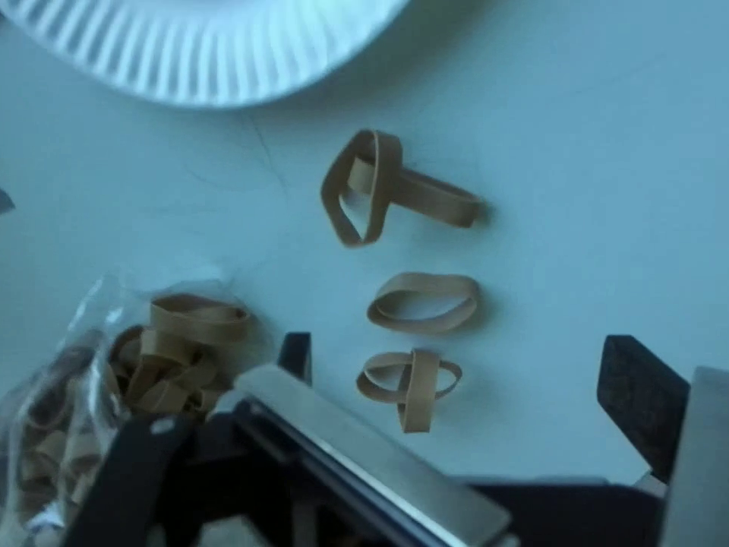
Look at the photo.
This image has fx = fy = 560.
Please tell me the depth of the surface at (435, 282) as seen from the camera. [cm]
27.0cm
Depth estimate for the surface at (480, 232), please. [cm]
26.0cm
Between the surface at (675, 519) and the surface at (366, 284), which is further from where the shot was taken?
the surface at (366, 284)
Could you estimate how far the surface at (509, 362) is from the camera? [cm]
29.5cm
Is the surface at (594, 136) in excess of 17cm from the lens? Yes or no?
yes
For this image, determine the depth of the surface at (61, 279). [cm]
32.6cm
